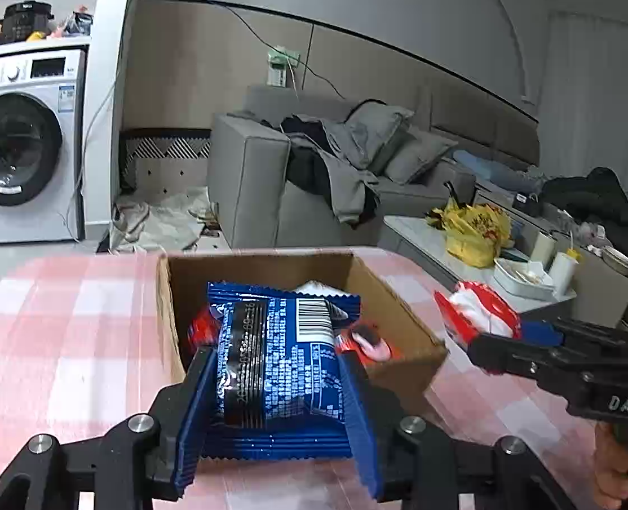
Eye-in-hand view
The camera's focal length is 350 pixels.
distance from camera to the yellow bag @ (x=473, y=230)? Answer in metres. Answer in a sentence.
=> The distance between the camera and the yellow bag @ (x=473, y=230) comes out to 1.31 meters.
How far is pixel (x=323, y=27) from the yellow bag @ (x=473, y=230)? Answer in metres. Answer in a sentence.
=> As the crow flies, pixel (x=323, y=27) to the yellow bag @ (x=473, y=230) is 2.06 meters.
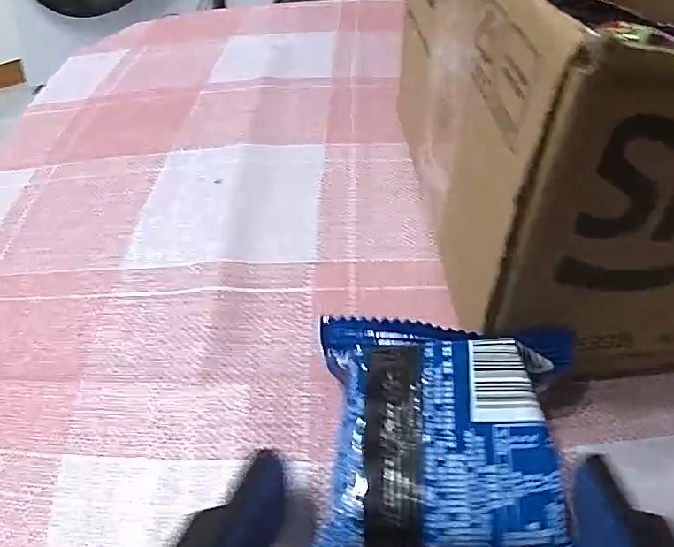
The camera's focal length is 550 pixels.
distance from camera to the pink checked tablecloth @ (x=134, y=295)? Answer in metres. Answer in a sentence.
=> The distance between the camera and the pink checked tablecloth @ (x=134, y=295) comes out to 0.25 meters.
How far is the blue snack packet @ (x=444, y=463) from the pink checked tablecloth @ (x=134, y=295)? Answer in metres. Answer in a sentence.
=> As the crow flies, the blue snack packet @ (x=444, y=463) to the pink checked tablecloth @ (x=134, y=295) is 0.17 meters.
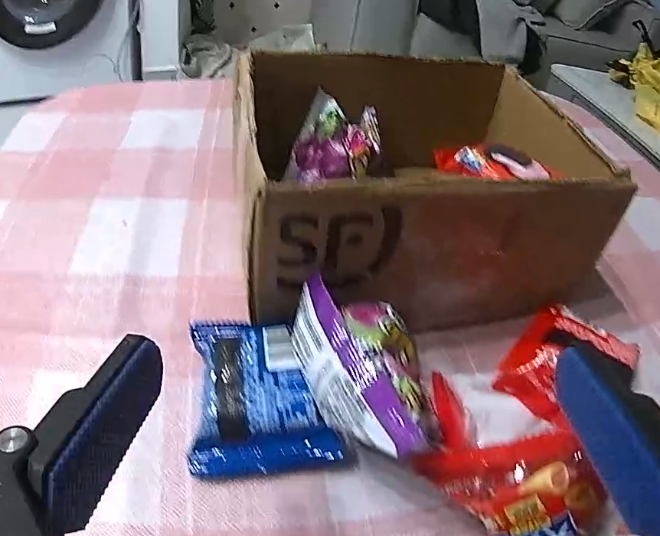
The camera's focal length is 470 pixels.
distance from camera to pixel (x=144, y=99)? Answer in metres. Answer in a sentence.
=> The distance between the camera and pixel (x=144, y=99) comes out to 0.59 meters.
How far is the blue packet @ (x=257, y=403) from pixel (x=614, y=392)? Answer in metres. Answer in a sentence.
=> As the crow flies, the blue packet @ (x=257, y=403) to pixel (x=614, y=392) is 0.20 meters.
